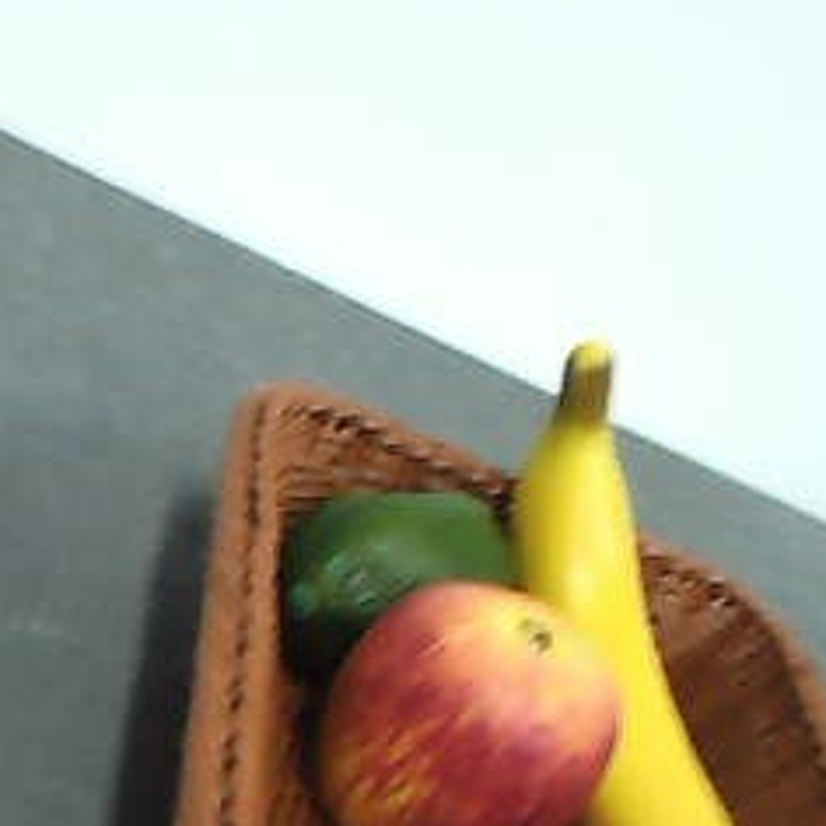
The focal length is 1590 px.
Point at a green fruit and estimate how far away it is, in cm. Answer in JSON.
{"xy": [386, 565], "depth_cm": 42.1}
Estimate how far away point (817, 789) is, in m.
0.439
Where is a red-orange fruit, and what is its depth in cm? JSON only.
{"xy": [463, 729], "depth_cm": 36.2}
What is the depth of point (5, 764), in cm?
37.9
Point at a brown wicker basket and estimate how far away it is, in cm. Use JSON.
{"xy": [204, 740], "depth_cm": 31.8}
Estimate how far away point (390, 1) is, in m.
0.670
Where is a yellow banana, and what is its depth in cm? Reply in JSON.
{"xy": [642, 740], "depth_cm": 42.0}
